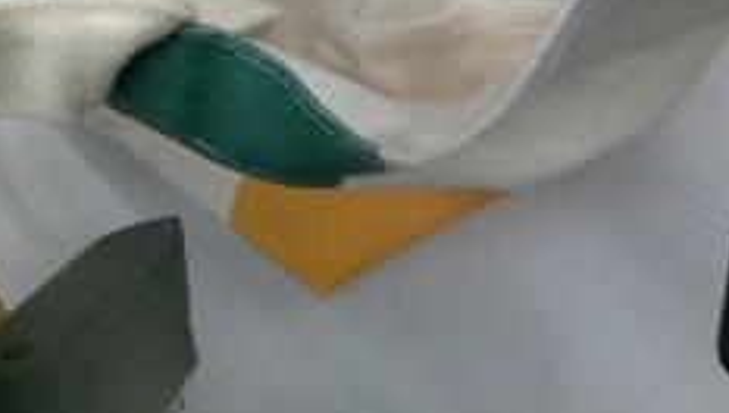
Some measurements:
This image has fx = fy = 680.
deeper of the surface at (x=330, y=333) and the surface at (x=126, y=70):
the surface at (x=330, y=333)
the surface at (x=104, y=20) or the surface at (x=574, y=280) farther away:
the surface at (x=574, y=280)
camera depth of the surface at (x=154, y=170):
0.209 m
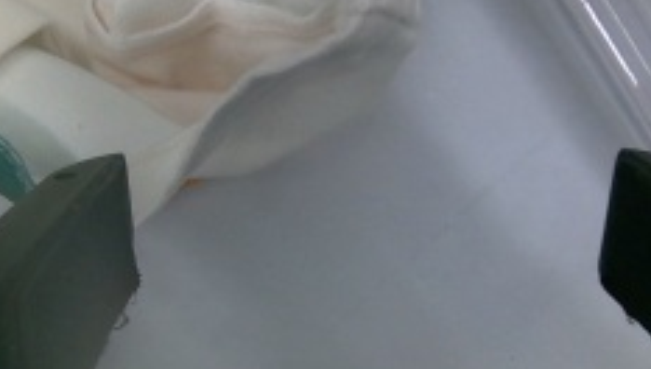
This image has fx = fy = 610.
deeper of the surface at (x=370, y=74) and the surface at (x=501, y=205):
the surface at (x=501, y=205)
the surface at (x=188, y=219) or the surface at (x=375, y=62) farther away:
the surface at (x=188, y=219)
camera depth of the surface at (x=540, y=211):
0.218 m
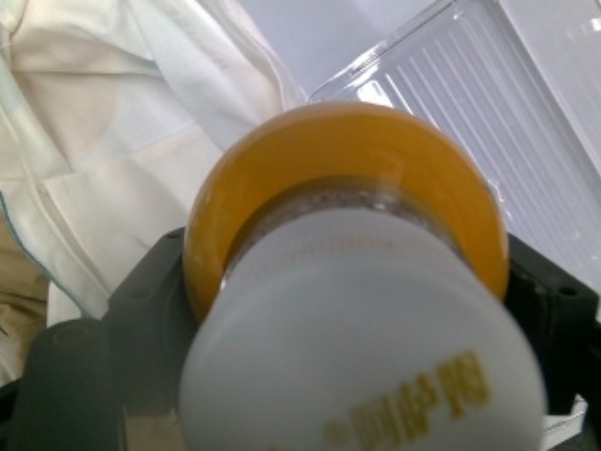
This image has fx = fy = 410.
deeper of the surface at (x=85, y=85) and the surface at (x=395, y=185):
the surface at (x=85, y=85)
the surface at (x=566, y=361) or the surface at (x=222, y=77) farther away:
the surface at (x=222, y=77)
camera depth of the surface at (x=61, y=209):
0.283 m
